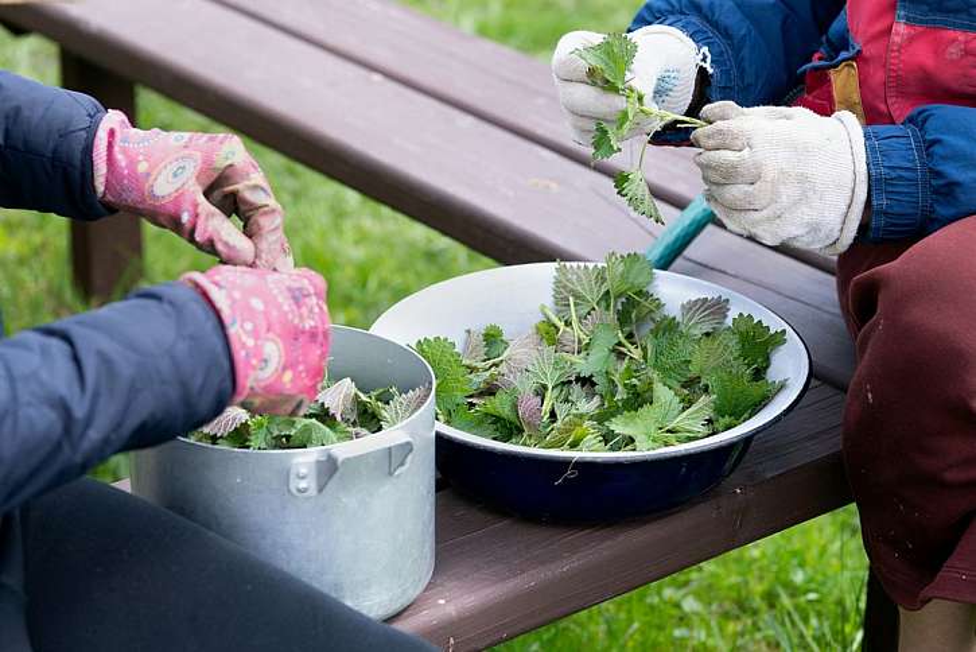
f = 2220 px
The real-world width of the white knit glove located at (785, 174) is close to 0.11 metres.
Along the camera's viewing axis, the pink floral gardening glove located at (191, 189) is 1.71 metres out.
